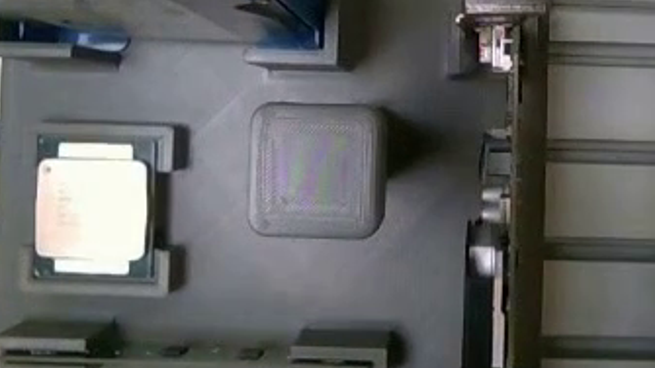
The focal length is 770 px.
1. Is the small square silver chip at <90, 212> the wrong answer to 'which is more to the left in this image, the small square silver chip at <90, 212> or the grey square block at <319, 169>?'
no
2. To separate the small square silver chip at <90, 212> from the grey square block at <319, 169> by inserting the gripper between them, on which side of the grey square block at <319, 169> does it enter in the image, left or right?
left
